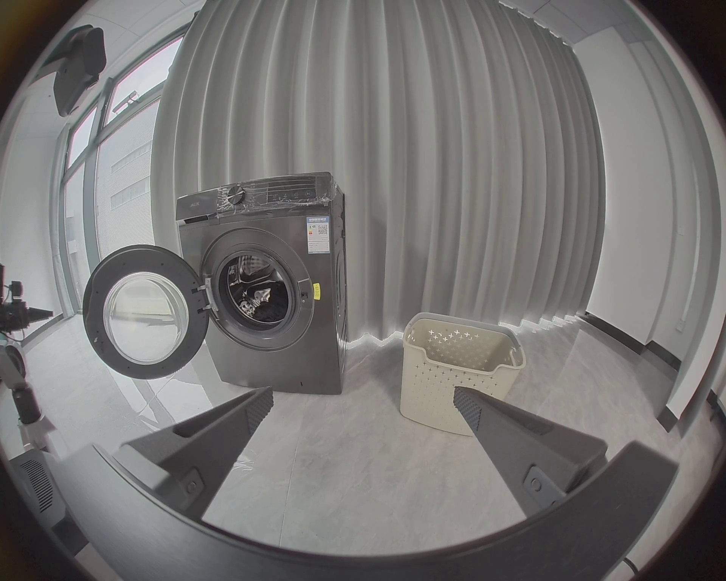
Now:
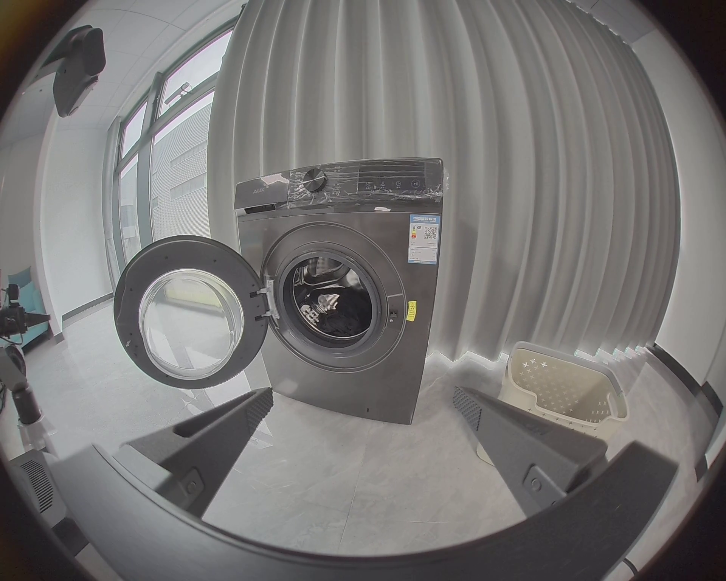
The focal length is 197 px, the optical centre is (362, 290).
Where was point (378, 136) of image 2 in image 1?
[300, 147]
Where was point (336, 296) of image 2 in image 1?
[268, 290]
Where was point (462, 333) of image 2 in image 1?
[385, 315]
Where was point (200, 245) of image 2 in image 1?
[151, 252]
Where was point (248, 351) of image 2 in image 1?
[194, 340]
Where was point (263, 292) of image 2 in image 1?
[203, 288]
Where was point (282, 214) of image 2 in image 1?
[213, 223]
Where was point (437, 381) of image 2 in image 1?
[366, 357]
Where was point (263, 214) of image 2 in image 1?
[199, 223]
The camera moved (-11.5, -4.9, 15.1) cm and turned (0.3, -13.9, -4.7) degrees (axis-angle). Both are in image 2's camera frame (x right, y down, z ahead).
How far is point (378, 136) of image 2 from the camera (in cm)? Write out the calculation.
Match in image 1: (300, 147)
Lens distortion: too large to triangulate
Estimated depth ~ 73.8 cm
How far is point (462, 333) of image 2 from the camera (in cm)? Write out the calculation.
Match in image 1: (385, 315)
Lens distortion: too large to triangulate
Estimated depth ~ 91.4 cm
